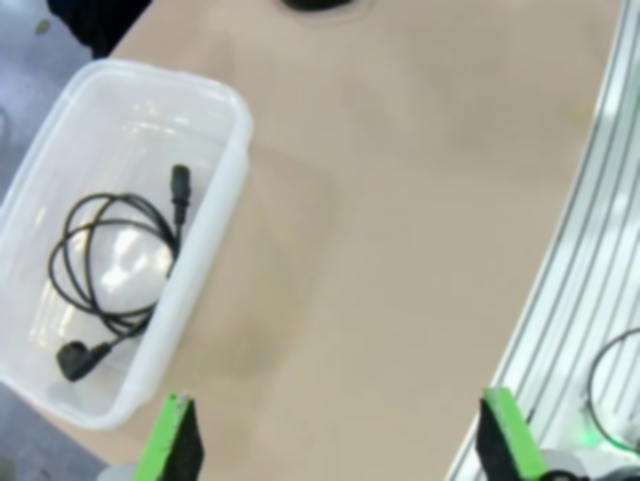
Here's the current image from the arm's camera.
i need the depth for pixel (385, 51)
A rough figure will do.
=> ~0.58 metres
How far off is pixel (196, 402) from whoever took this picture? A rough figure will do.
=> ~0.48 metres
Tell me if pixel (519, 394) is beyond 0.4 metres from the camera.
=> yep
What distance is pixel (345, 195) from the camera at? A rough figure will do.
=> ~0.54 metres
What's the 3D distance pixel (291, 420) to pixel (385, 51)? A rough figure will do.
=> ~0.44 metres
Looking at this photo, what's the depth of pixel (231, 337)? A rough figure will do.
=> ~0.50 metres
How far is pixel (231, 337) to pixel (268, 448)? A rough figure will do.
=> ~0.12 metres
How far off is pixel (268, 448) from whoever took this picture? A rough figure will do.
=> ~0.47 metres
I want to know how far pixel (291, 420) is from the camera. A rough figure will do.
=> ~0.48 metres
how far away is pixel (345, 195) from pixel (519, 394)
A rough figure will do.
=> ~0.35 metres
